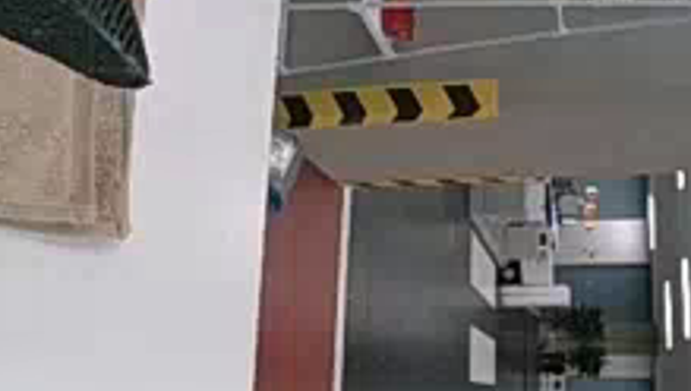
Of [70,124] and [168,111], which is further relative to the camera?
[168,111]

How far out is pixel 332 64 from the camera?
91.74 inches

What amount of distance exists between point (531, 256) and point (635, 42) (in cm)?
684.8

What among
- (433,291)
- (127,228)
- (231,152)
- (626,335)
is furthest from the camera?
(626,335)

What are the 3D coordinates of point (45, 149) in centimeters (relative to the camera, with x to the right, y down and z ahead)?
(-13.5, -2.0, 33.2)

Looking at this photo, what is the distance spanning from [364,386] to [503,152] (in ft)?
4.98

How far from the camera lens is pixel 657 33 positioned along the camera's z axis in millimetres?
2012

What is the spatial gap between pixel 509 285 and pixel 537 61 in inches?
286.49

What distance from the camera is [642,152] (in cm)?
245.0

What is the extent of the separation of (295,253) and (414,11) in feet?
3.32

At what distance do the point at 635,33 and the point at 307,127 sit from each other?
3.615 feet

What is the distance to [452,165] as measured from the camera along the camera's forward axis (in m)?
2.70

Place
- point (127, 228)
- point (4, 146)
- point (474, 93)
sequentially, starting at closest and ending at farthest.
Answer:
1. point (4, 146)
2. point (127, 228)
3. point (474, 93)

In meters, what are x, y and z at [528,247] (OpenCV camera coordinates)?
(2.342, 0.664, 8.515)

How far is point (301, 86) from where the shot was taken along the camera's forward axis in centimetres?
235.9

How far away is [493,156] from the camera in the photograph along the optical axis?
8.423ft

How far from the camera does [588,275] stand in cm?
1334.3

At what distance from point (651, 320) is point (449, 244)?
9094 millimetres

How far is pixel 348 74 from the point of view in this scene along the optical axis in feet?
7.59

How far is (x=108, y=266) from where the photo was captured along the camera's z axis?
37.5cm

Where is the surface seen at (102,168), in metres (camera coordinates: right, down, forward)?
(-0.121, -0.013, 0.362)

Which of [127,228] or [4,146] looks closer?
[4,146]

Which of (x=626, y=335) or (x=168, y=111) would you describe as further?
(x=626, y=335)
